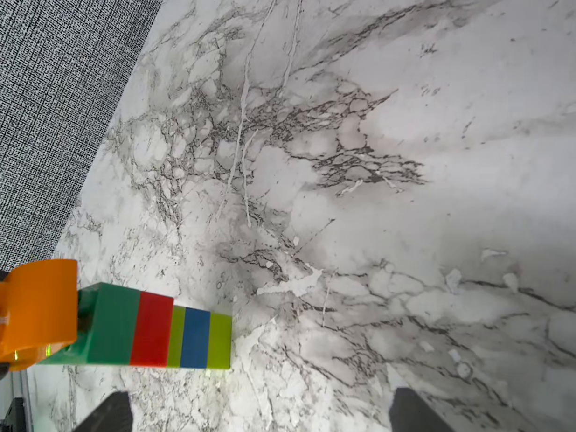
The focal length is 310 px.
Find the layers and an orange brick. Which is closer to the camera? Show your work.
Layers: at (156, 329), depth ≈ 15.2 cm
Orange brick: at (30, 313), depth ≈ 11.8 cm
Depths: 11.8 < 15.2
Closer: orange brick
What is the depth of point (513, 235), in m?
0.123
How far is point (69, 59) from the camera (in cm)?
54.7
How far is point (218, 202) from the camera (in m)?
0.266
